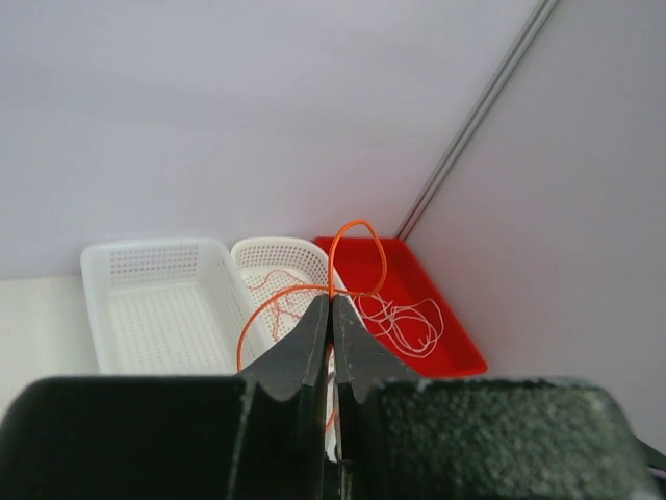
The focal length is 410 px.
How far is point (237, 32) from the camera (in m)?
0.611
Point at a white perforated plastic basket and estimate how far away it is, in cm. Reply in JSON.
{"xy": [170, 302], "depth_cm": 81.9}
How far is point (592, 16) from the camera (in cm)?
77.0
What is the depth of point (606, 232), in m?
0.773
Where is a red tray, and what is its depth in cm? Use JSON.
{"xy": [456, 356], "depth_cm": 99.5}
